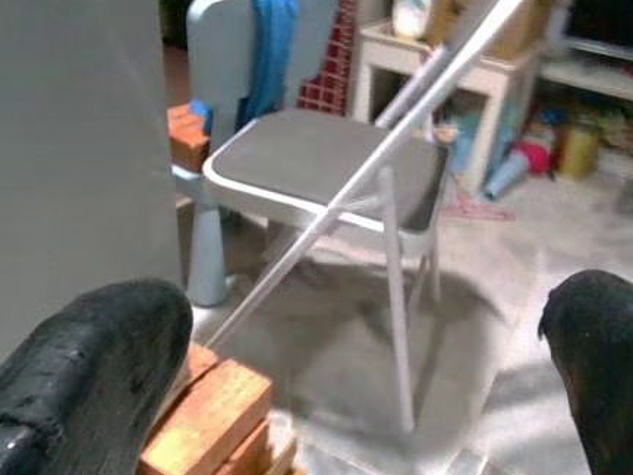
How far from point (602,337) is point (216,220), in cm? about 114.7 cm
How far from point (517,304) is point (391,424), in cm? about 48.1 cm
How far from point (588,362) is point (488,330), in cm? about 120.8 cm
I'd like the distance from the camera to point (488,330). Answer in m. about 1.237 m
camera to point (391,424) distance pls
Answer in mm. about 1009 mm
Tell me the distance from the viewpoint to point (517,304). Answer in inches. about 52.0 in
